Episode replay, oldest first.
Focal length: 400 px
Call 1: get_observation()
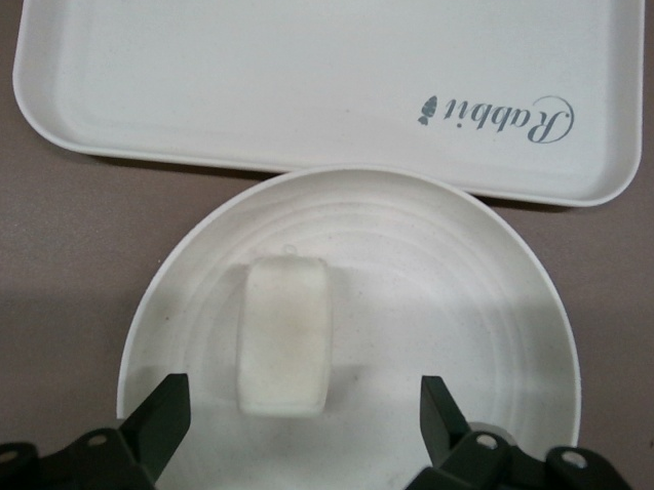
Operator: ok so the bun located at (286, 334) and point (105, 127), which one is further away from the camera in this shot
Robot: point (105, 127)
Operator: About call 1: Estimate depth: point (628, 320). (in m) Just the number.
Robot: 0.209
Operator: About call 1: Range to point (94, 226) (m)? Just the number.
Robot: 0.187
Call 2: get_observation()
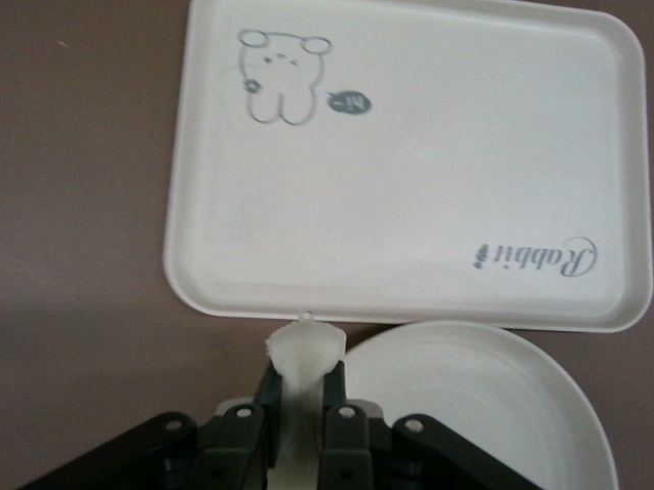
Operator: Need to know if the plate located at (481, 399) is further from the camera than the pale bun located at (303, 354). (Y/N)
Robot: Y.
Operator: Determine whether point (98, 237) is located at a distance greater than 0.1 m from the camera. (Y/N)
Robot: Y.
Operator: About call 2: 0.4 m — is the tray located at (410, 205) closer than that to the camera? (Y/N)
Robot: Y.
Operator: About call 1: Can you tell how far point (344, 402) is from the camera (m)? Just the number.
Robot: 0.189
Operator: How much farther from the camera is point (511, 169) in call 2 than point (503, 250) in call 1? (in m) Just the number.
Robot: 0.083
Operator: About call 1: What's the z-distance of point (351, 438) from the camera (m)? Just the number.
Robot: 0.187
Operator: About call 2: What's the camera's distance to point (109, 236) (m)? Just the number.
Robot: 0.237
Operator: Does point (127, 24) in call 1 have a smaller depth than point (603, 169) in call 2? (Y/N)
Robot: Y.
